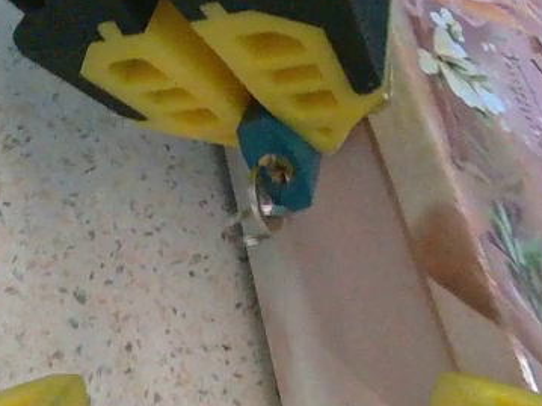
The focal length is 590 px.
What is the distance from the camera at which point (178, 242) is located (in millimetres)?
198

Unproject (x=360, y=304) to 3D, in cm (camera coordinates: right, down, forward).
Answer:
(2.3, 2.6, 15.5)

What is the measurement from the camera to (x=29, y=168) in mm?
182

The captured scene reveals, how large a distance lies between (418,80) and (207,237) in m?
0.094

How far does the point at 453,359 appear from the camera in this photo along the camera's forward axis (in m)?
0.126

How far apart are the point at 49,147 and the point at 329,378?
0.113m

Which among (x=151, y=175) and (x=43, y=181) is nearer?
(x=43, y=181)

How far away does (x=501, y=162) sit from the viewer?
145 mm

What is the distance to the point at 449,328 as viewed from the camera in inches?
5.00

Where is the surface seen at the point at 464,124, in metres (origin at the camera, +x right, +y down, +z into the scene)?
(0.047, -0.019, 0.144)

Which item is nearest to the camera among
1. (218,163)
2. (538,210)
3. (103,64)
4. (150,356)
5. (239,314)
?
(103,64)

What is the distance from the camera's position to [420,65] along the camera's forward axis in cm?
14.7

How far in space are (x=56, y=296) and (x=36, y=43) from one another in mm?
92

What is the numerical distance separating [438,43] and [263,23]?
0.276ft

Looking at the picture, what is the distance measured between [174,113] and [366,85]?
0.043m

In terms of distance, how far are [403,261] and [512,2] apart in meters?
0.114

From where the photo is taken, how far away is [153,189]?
0.662 ft

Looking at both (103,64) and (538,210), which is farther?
(538,210)

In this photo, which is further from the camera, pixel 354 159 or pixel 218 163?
pixel 218 163

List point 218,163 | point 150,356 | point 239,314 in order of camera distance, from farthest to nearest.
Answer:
point 218,163 → point 239,314 → point 150,356

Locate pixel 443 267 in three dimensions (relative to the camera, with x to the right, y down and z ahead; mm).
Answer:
(37, 14, 130)

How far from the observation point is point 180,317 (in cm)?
18.6

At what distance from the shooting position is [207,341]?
0.187 m
